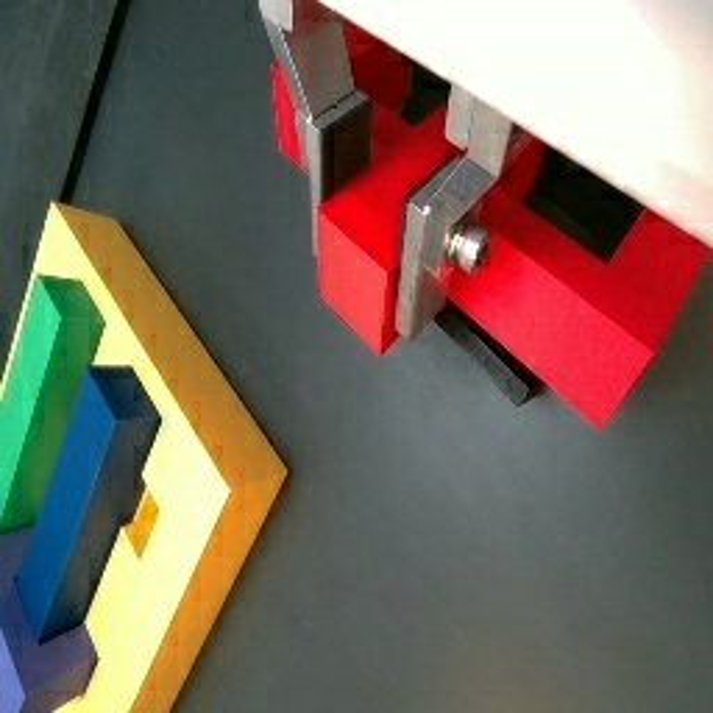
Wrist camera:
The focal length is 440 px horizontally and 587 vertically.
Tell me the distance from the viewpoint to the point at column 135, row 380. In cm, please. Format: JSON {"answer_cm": 26.5}
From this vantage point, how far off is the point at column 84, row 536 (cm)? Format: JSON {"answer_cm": 25.7}
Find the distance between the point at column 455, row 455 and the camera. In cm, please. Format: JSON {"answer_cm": 22.4}
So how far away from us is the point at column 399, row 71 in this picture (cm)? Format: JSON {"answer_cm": 22.6}
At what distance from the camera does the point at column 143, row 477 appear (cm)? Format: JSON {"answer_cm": 26.4}
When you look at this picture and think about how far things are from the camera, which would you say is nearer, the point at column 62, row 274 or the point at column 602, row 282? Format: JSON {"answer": "point at column 602, row 282"}
